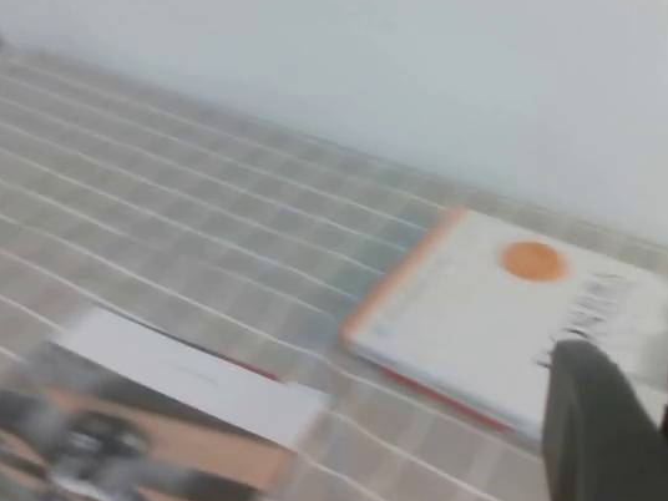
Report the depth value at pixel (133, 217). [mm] Around 707mm.
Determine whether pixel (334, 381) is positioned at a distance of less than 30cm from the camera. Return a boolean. False
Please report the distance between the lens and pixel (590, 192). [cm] Around 67.7cm.
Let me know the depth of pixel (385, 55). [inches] Around 28.0in.
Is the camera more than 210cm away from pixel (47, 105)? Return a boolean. False
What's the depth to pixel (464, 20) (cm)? Around 64.6cm.
